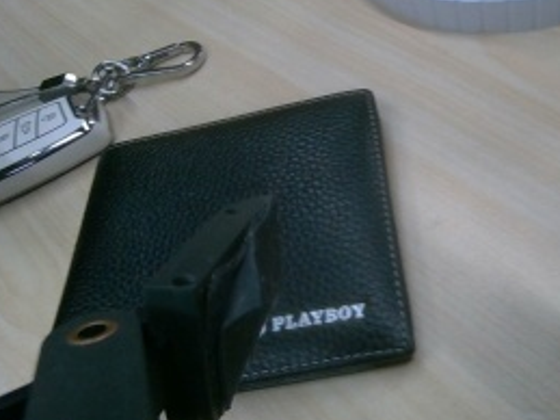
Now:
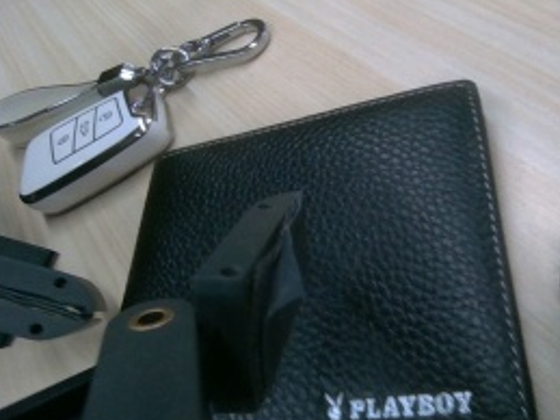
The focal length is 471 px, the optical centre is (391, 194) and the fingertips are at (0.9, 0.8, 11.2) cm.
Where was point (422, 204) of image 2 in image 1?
[330, 178]
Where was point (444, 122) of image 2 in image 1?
[348, 118]
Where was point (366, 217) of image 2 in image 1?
[284, 188]
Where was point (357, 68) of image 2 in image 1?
[280, 82]
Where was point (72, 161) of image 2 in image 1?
[13, 156]
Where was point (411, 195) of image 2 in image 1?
[322, 171]
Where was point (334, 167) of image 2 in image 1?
[260, 152]
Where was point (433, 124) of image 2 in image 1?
[340, 120]
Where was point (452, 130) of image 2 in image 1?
[354, 124]
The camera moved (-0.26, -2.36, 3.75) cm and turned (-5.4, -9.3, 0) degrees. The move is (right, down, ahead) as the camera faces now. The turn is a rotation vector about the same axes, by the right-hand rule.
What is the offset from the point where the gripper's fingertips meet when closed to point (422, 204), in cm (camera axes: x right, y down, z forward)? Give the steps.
Match in image 1: (330, 178)
Lens distortion: small
Corrected for the turn = (330, 178) rotated by (5.4, 9.3, 0) degrees = (407, 133)
Shift in y = 133 - 204 = -71 px
Pixels from centre = 133 - 194 = -61 px
Depth = (focal length * move down - pixels from centre * move ahead) / shift = (471 * (-2.36) - (-61) * 3.75) / (-71) = (-1111.56 - (-228.75)) / (-71) = -882.81 / (-71) = 12.4 cm
Right of the camera = (x - centre x) * depth / focal length = (422 - 391) * 12.4 / 471 = 0.8 cm
Down from the camera = (y - centre y) * depth / focal length = (204 - 194) * 12.4 / 471 = 0.3 cm
Offset = (right, down, depth) - fingertips = (0.8, 0.3, 12.4) - (0.9, 0.8, 11.2) = (-0.1, -0.5, 1.2) cm
Between the fingers? maybe
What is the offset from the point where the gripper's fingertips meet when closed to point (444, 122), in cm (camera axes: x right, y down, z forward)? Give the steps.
Match in image 1: (348, 118)
Lens distortion: small
Corrected for the turn = (348, 118) rotated by (5.4, 9.3, 0) degrees = (425, 72)
Shift in y = 72 - 122 = -50 px
Pixels from centre = 72 - 194 = -122 px
Depth = (focal length * move down - pixels from centre * move ahead) / shift = (471 * (-2.36) - (-122) * 3.75) / (-50) = (-1111.56 - (-457.5)) / (-50) = -654.06 / (-50) = 13.1 cm
Right of the camera = (x - centre x) * depth / focal length = (444 - 391) * 13.1 / 471 = 1.5 cm
Down from the camera = (y - centre y) * depth / focal length = (122 - 194) * 13.1 / 471 = -2.0 cm
Offset = (right, down, depth) - fingertips = (1.5, -2.0, 13.1) - (0.9, 0.8, 11.2) = (0.6, -2.8, 1.9) cm
Between the fingers? no
